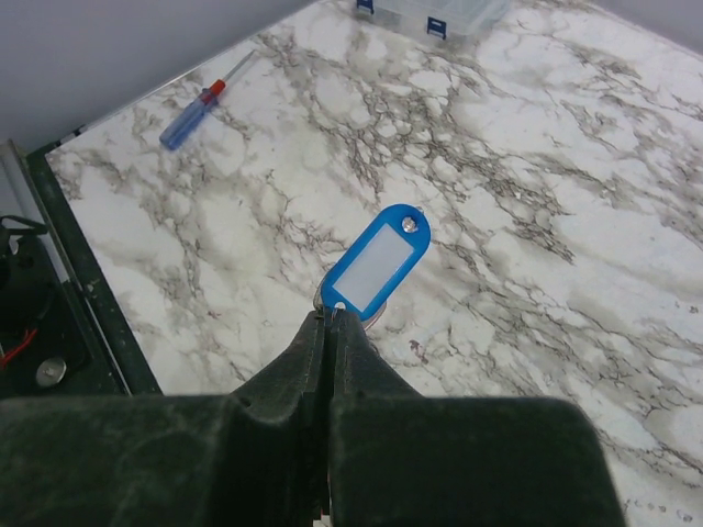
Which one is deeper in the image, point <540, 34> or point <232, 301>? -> point <540, 34>
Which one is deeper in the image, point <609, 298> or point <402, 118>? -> point <402, 118>
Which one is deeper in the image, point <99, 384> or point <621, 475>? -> point <99, 384>
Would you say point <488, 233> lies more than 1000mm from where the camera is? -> no
